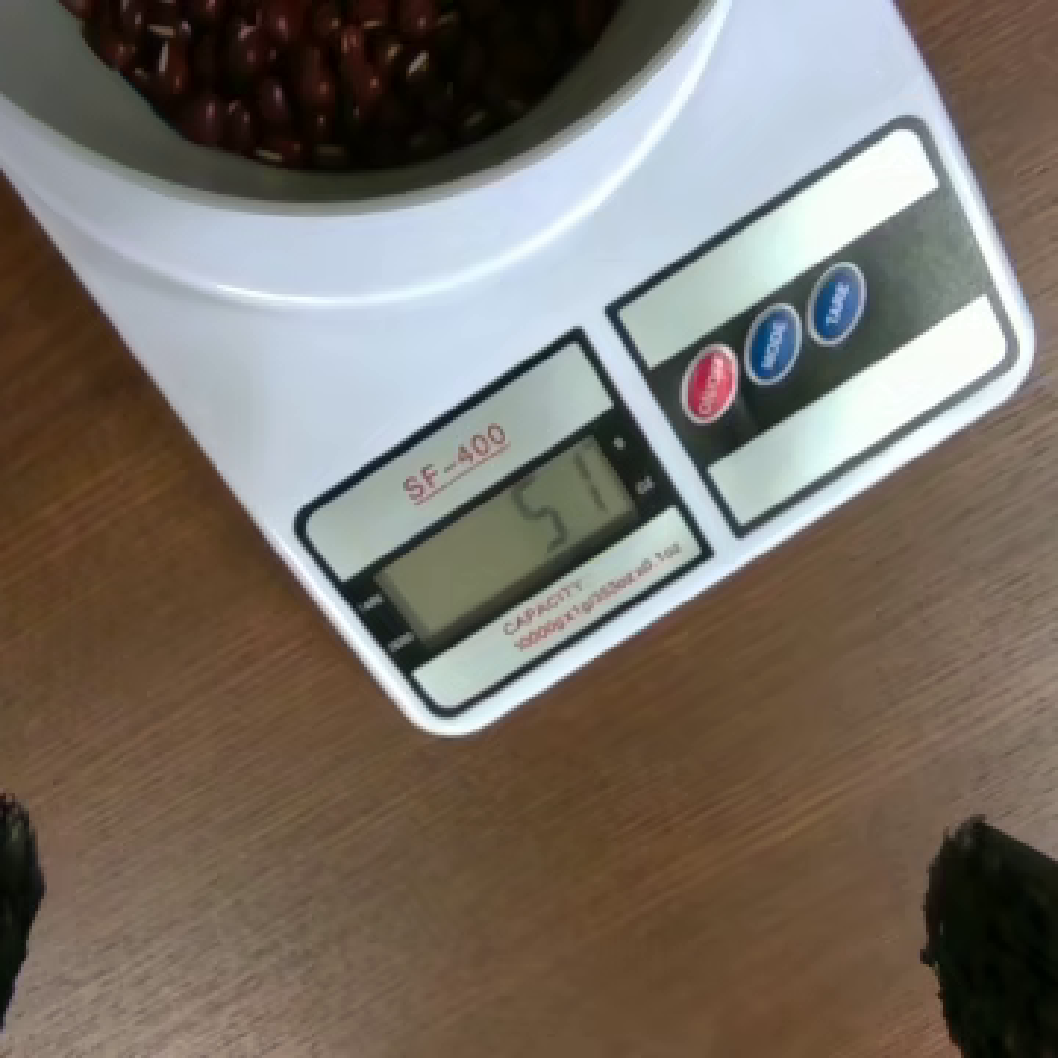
grip width for the display at pixel (562, 504):
0.02 meters.
the display at pixel (562, 504) max extent:
0.05 meters.
